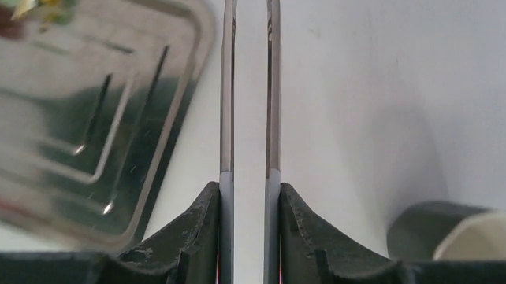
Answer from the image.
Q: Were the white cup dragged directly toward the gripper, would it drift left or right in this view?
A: left
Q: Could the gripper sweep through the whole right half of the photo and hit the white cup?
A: yes
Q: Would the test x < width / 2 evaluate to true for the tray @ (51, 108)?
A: yes
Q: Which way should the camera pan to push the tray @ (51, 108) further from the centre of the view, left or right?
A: right
